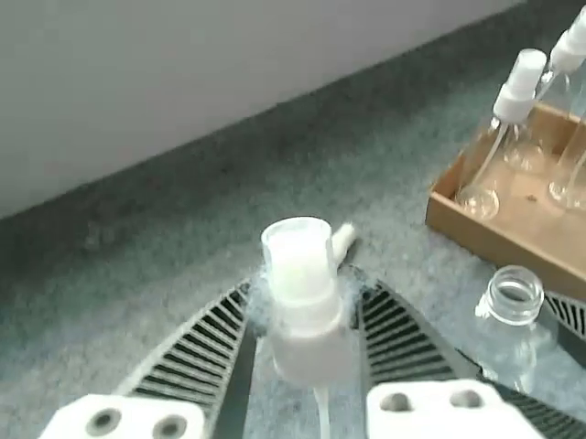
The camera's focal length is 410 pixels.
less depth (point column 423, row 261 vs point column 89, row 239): point column 423, row 261
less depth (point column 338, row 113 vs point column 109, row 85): point column 109, row 85
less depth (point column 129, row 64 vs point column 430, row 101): point column 129, row 64
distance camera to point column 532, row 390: 28.1 cm
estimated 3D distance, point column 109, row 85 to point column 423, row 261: 33.2 cm
